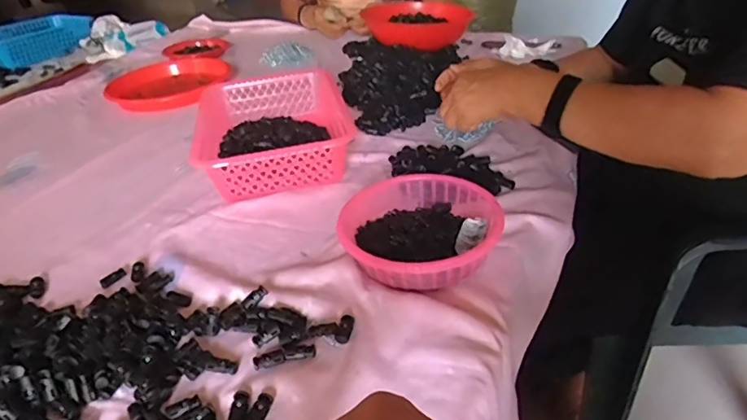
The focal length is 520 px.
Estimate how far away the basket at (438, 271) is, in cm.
57.6
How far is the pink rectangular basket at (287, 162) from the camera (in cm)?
80.7
